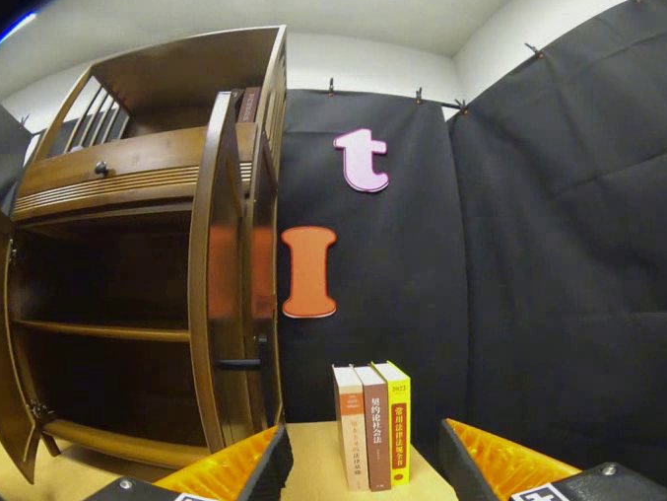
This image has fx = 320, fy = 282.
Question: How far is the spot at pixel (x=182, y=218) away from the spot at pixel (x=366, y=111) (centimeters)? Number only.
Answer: 87.5

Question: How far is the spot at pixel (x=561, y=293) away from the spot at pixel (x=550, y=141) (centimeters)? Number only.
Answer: 45.8

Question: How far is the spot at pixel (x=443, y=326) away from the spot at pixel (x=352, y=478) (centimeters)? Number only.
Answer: 61.9

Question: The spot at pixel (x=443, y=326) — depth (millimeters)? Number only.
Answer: 919

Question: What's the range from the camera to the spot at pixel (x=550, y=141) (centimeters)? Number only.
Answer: 65.5

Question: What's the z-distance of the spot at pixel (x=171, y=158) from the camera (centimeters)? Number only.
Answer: 44.2

